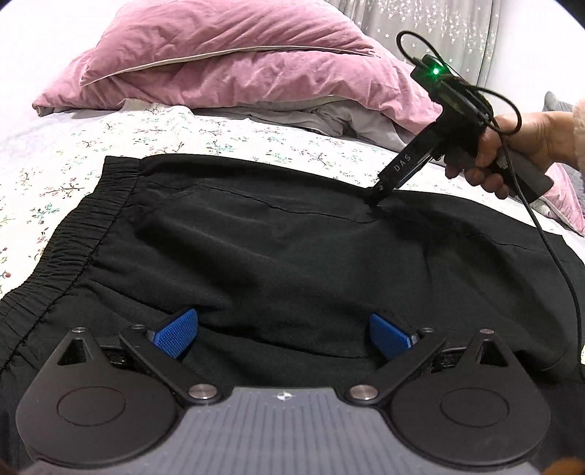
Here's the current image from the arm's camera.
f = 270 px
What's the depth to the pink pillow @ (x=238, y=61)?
Approx. 47.9 cm.
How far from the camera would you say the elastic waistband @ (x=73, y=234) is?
Approx. 16.4 cm.
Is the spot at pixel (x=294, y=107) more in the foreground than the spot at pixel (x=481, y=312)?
No.
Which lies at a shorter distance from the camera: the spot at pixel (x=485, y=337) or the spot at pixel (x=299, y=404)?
The spot at pixel (x=299, y=404).
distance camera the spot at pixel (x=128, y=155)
Approx. 29.5 cm.
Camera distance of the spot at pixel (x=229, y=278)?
Approx. 15.5 cm.
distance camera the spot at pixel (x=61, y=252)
Approx. 14.9 cm.
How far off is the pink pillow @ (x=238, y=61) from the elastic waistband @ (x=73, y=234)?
Approx. 50.8 cm.
